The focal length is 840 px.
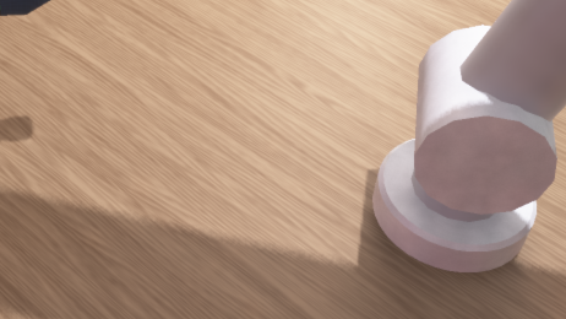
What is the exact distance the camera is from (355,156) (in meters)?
0.80

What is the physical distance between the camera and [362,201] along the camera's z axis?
2.481ft

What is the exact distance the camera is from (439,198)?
66.7 centimetres

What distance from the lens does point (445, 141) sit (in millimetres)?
626

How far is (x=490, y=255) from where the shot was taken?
2.287 ft

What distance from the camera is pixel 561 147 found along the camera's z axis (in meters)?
0.83

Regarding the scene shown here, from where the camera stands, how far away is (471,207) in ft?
2.20

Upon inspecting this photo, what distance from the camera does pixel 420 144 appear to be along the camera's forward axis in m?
0.63
